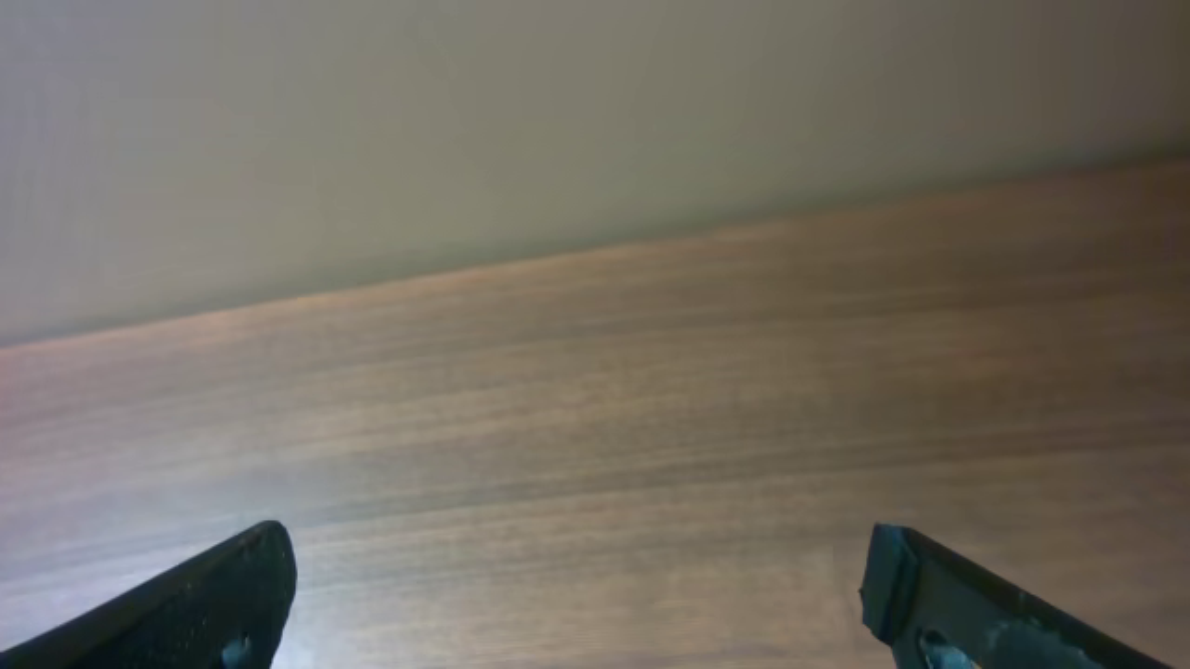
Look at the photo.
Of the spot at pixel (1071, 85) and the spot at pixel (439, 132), the spot at pixel (1071, 85) is lower.
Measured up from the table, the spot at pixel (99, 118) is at 7.2in.
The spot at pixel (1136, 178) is 0.0in above the table.
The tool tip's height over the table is 10.0in.
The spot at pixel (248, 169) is 4.8in above the table.
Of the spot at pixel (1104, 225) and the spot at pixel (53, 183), the spot at pixel (53, 183) is higher.
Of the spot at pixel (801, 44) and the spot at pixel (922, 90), the spot at pixel (922, 90) is lower.
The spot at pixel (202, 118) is 6.6in above the table.
